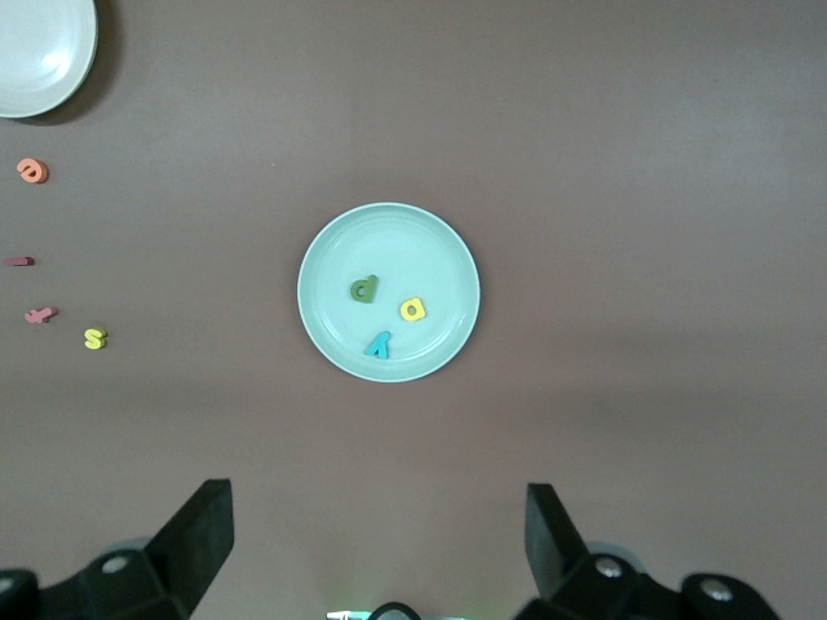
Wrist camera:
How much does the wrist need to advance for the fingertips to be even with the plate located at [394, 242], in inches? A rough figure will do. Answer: About 16 in.
